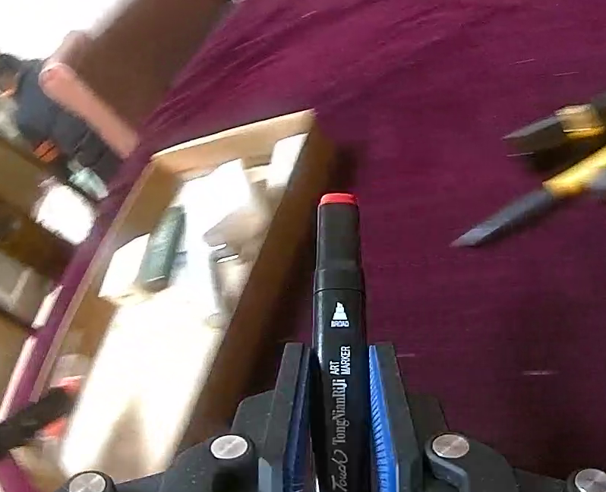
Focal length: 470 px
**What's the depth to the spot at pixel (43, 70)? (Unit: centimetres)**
123.6

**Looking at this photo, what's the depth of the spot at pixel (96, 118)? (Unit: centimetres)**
138.4

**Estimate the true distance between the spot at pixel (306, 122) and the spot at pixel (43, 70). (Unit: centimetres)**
134.2

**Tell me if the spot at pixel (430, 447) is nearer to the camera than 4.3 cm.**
no

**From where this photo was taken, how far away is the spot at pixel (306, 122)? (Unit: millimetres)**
285

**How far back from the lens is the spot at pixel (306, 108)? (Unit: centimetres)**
36.6

